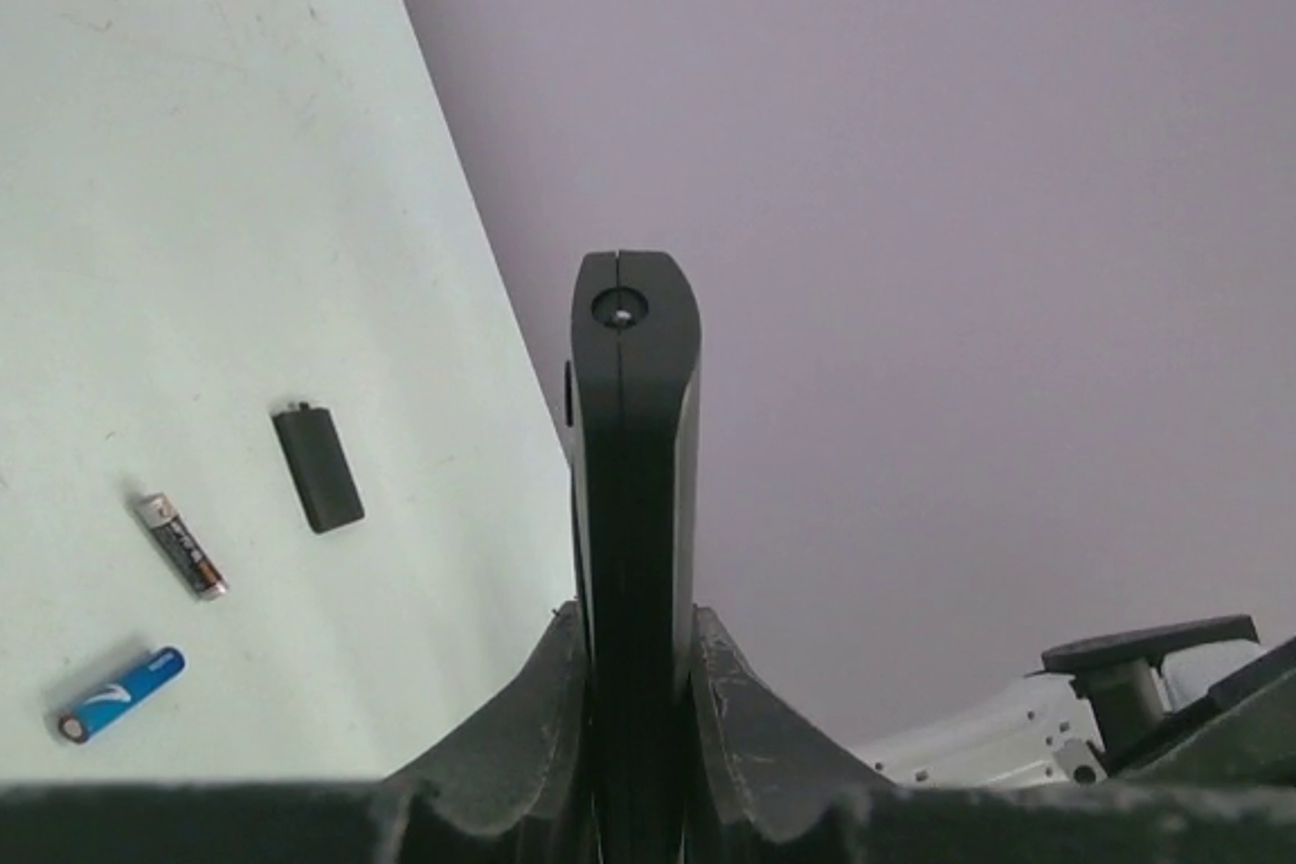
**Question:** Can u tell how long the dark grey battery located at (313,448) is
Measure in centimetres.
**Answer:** 5.7 centimeters.

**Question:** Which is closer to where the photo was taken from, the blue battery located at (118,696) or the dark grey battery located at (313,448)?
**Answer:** The blue battery.

